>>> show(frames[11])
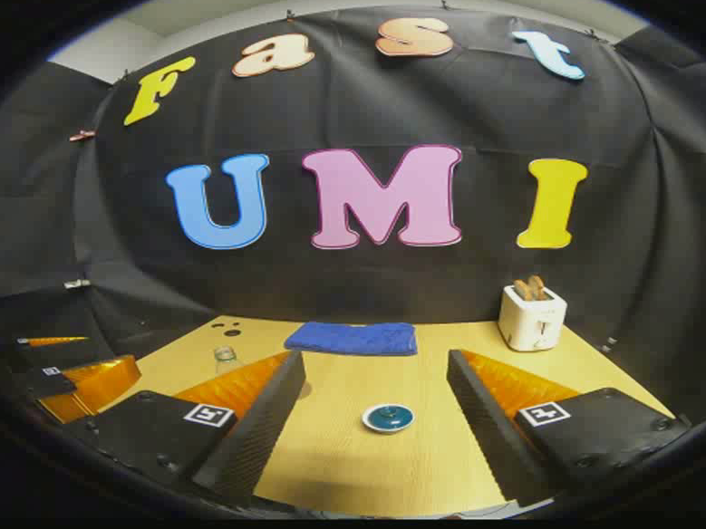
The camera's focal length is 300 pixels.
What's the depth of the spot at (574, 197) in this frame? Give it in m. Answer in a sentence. Relative to the camera, the spot at (574, 197) sits at a depth of 0.581m.
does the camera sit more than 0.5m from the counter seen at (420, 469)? No
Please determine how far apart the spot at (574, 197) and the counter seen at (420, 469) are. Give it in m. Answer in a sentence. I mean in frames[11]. The direct distance between the spot at (574, 197) and the counter seen at (420, 469) works out to 0.770m.
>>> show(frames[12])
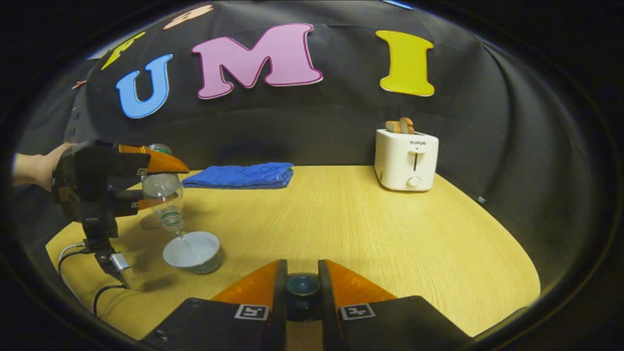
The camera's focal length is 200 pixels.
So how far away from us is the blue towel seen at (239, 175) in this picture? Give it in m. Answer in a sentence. The blue towel seen at (239, 175) sits 0.562m from the camera.
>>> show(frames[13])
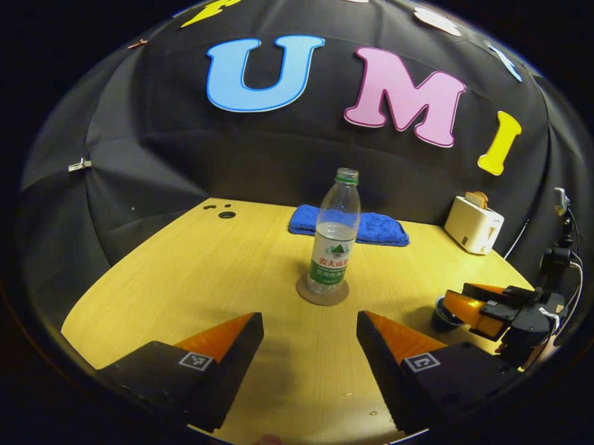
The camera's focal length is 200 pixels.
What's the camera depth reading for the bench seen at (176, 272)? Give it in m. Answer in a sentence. Relative to the camera, the bench seen at (176, 272) sits at a depth of 0.333m.
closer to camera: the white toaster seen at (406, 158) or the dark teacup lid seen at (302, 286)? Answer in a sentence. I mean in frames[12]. Of the white toaster seen at (406, 158) and the dark teacup lid seen at (302, 286), nearest the camera position is the dark teacup lid.
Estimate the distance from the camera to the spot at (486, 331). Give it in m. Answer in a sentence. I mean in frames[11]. The distance from the camera to the spot at (486, 331) comes out to 0.674m.
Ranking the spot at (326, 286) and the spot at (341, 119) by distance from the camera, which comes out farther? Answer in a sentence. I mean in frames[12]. Comparing the spot at (341, 119) and the spot at (326, 286), the more distant object is the spot at (341, 119).
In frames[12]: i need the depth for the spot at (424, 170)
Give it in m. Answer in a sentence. The spot at (424, 170) is at a depth of 0.401m.
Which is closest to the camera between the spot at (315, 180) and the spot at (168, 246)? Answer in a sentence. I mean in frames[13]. Of the two, the spot at (315, 180) and the spot at (168, 246), the one nearest the camera is the spot at (168, 246).
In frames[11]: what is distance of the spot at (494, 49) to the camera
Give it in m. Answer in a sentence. The spot at (494, 49) appears at a camera distance of 0.479m.
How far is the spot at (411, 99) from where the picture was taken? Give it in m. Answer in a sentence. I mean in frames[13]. Relative to the camera, the spot at (411, 99) sits at a depth of 0.372m.
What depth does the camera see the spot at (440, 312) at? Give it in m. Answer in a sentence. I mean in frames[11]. Looking through the camera, the spot at (440, 312) is about 0.755m away.
